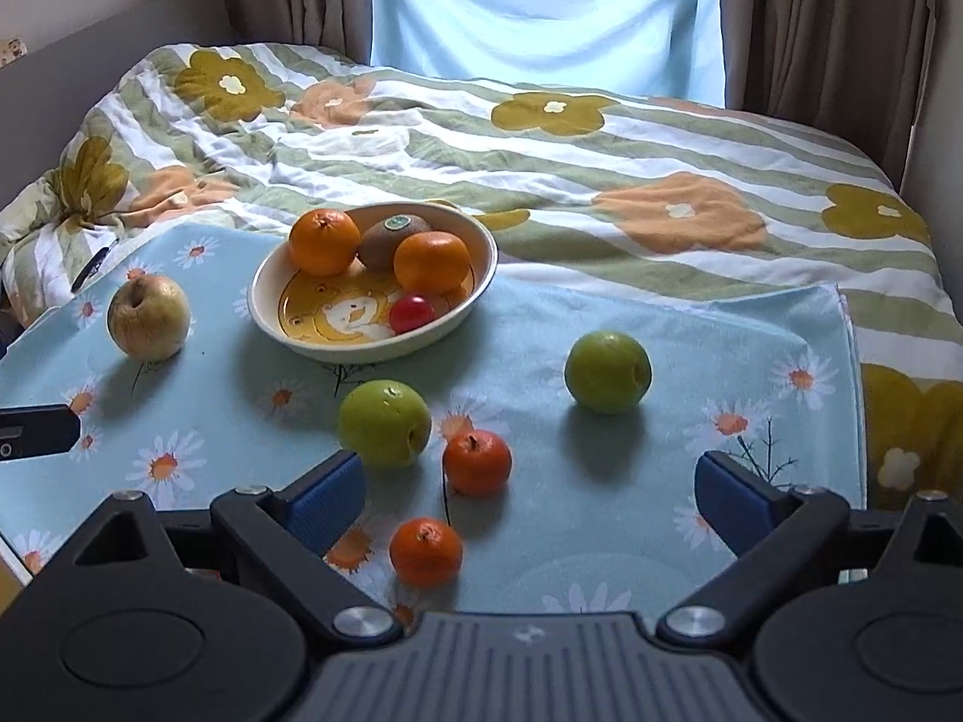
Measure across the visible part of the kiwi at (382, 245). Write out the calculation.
True size ≈ 5.7 cm
Endpoints: (364, 264), (412, 215)
Size in the image = sqrt((412 - 364)^2 + (264 - 215)^2) = 69 px
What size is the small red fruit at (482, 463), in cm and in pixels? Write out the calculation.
True size ≈ 3.8 cm
Endpoints: (443, 463), (511, 463)
Size in the image = 511 - 443 = 68 px
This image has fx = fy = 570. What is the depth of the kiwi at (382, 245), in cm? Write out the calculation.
Depth = focal length * true size / size in the image = 570 * 5.7 / 69 = 47.1 cm
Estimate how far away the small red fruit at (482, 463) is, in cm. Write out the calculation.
Depth = focal length * true size / size in the image = 570 * 3.8 / 68 = 31.9 cm
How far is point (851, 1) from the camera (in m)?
1.069
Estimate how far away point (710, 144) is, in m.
1.091
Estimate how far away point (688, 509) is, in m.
0.301
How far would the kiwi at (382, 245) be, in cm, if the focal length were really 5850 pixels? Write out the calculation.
Depth = focal length * true size / size in the image = 5850 * 5.7 / 69 = 483.3 cm
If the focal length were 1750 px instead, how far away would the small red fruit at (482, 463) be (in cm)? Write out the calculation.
Depth = focal length * true size / size in the image = 1750 * 3.8 / 68 = 97.8 cm
